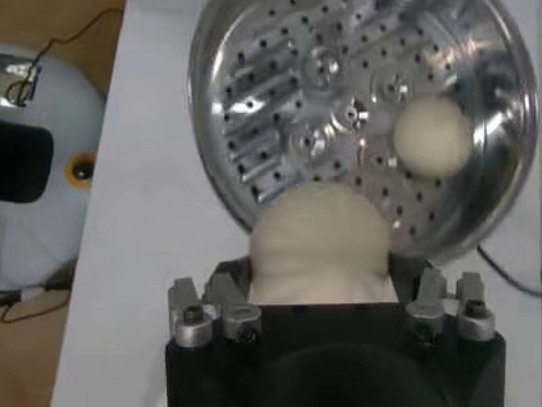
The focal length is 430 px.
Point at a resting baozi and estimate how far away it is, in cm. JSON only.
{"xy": [433, 137], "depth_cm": 39.3}
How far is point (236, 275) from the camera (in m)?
0.205
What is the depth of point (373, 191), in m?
0.411
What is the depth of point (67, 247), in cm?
97.0
